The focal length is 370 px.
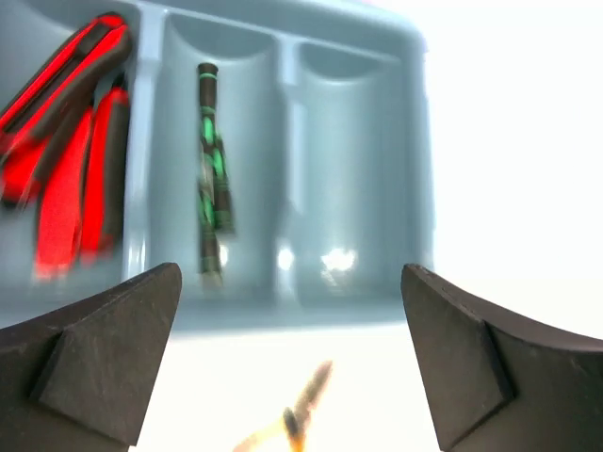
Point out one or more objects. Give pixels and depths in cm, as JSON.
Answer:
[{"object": "teal tray", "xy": [330, 315], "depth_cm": 28.7}]

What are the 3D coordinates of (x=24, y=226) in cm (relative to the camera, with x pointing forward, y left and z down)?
(28.4, 21.8, -0.3)

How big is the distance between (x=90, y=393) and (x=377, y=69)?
0.381m

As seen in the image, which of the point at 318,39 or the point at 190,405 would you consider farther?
the point at 318,39

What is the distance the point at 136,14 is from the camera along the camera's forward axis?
30.0 centimetres

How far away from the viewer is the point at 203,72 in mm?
349

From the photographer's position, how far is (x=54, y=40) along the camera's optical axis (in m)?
0.304

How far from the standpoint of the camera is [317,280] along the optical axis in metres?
0.365

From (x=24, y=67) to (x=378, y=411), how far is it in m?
0.443

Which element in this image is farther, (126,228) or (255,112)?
(255,112)

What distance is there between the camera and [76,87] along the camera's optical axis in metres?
0.278

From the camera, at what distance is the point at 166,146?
1.021 ft

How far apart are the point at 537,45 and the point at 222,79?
40.2cm

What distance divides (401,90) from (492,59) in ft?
0.723

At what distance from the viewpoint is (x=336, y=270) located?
1.220ft

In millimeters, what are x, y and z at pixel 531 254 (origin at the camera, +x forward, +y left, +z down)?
(475, -297, 31)

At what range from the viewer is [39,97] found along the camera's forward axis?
0.272m

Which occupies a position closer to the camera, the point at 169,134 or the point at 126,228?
the point at 126,228
